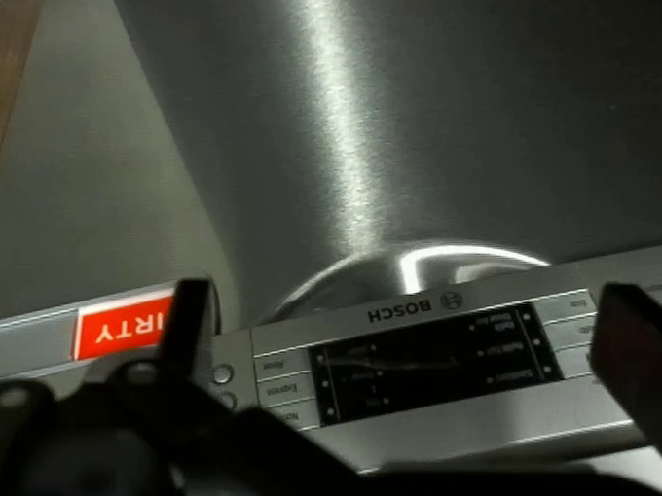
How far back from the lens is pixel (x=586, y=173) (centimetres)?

46.7 cm

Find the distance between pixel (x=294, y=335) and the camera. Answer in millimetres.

388 mm

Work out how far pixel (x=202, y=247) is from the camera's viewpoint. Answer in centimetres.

46.5 cm

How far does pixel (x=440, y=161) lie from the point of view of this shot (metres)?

0.494 m

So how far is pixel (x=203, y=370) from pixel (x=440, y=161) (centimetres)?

37.6 cm

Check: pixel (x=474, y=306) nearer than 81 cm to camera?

yes

